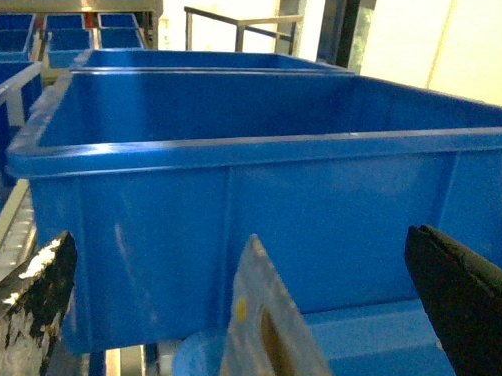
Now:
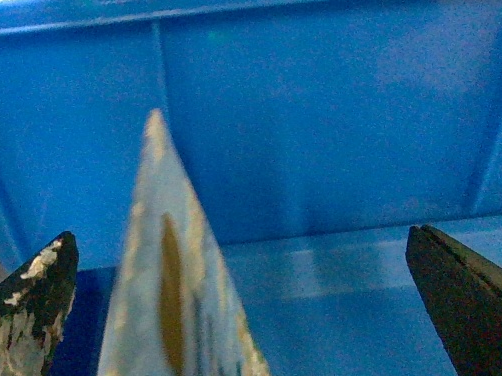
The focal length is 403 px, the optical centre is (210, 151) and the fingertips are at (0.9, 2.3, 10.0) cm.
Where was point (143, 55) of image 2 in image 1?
[217, 187]
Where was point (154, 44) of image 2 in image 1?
[227, 181]
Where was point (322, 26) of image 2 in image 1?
[324, 171]
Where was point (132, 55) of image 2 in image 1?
[209, 186]
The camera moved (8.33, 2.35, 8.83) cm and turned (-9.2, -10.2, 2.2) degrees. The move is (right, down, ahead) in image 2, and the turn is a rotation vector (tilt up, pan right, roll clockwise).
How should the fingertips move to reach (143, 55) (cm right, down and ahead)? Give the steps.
Same point in image 1: (217, 187)
Lens distortion: small
Corrected for the turn = (217, 187) rotated by (9.2, 10.2, -2.2) degrees = (290, 120)
Shift in x = 290 - 143 = 147 px
Pixels from centre = 290 - 210 = 80 px
Depth = (focal length * move right - pixels from centre * move ahead) / shift = (403 * 8.33 - 80 * 8.83) / 147 = (3356.99 - 706.4) / 147 = 2650.59 / 147 = 18.0 cm
Right of the camera = (x - centre x) * depth / focal length = (143 - 210) * 18.0 / 403 = -3.0 cm
Down from the camera = (y - centre y) * depth / focal length = (55 - 151) * 18.0 / 403 = -4.3 cm
From the fingertips = (right, down, depth) - fingertips = (-3.0, -4.3, 18.0) - (0.9, 2.3, 10.0) = (-3.9, -6.6, 8.0) cm
Would the fingertips close on that exact spot? no
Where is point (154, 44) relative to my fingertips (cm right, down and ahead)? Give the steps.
Same point in image 1: (227, 181)
Lens distortion: small
Corrected for the turn = (227, 181) rotated by (9.2, 10.2, -2.2) degrees = (300, 114)
Shift in x = 300 - 154 = 146 px
Pixels from centre = 300 - 210 = 90 px
Depth = (focal length * move right - pixels from centre * move ahead) / shift = (403 * 8.33 - 90 * 8.83) / 146 = (3356.99 - 794.7) / 146 = 2562.29 / 146 = 17.5 cm
Right of the camera = (x - centre x) * depth / focal length = (154 - 210) * 17.5 / 403 = -2.4 cm
Down from the camera = (y - centre y) * depth / focal length = (44 - 151) * 17.5 / 403 = -4.6 cm
From the fingertips = (right, down, depth) - fingertips = (-2.4, -4.6, 17.5) - (0.9, 2.3, 10.0) = (-3.3, -6.9, 7.5) cm
Would the fingertips close on that exact spot? no
